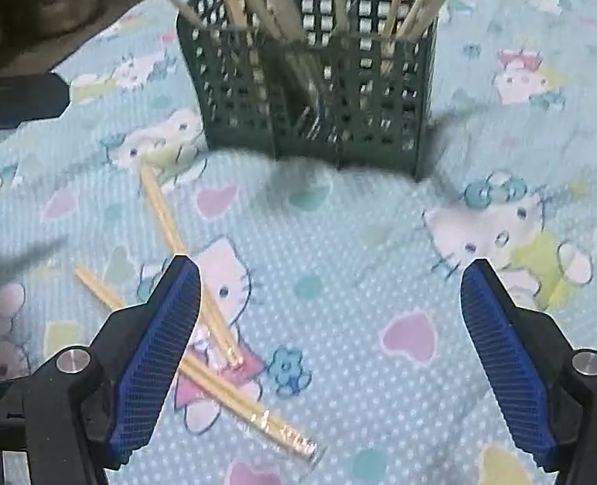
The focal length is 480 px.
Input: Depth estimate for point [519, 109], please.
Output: 14.5 inches
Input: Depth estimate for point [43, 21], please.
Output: 36.4 inches
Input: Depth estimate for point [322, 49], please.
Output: 11.0 inches
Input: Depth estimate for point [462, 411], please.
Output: 8.4 inches
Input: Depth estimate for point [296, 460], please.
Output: 8.2 inches
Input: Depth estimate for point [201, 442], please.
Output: 8.6 inches
